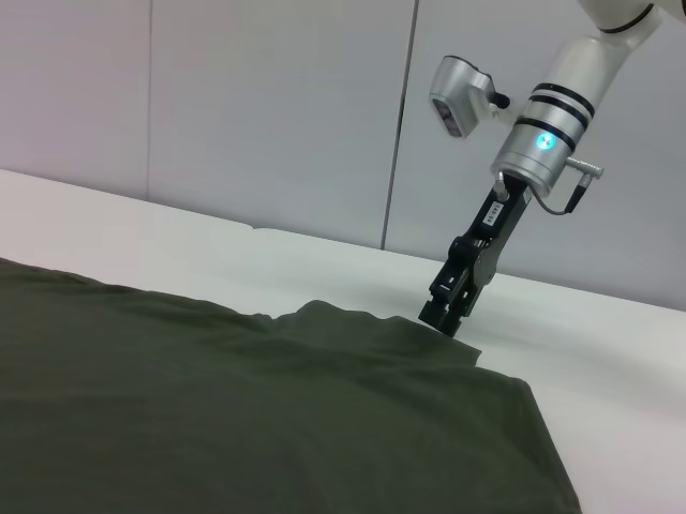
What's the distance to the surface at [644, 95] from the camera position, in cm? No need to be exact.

76

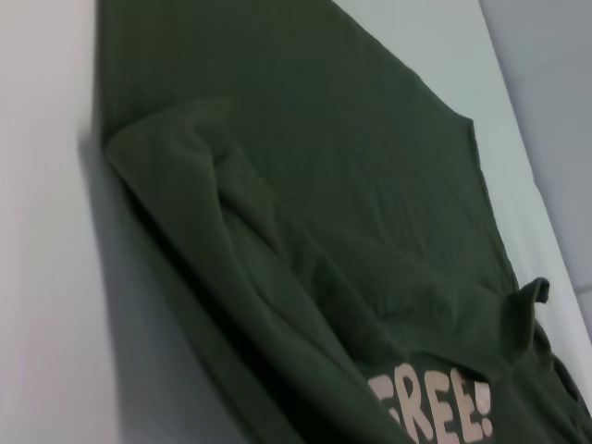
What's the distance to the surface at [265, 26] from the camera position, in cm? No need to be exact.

39

